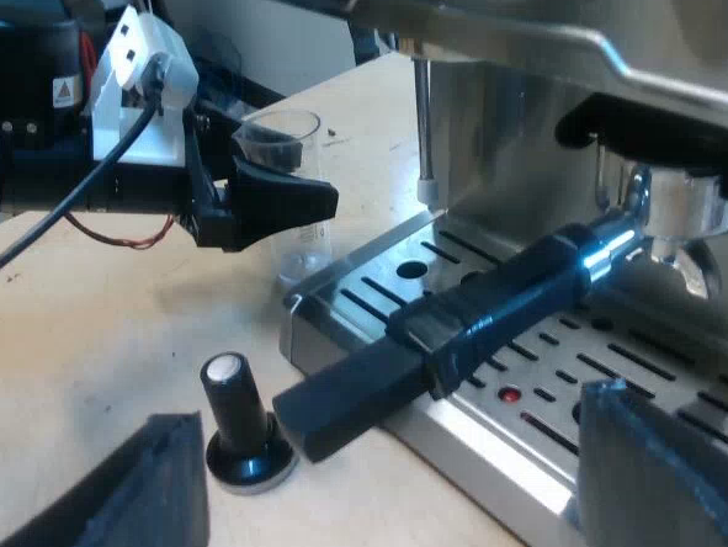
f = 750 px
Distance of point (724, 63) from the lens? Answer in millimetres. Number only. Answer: 179
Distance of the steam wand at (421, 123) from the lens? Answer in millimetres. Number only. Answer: 436
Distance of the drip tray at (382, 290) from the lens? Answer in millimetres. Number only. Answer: 435
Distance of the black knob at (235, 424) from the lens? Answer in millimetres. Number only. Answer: 390
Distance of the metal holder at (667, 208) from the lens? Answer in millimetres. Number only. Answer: 266
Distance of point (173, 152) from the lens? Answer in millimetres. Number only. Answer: 442
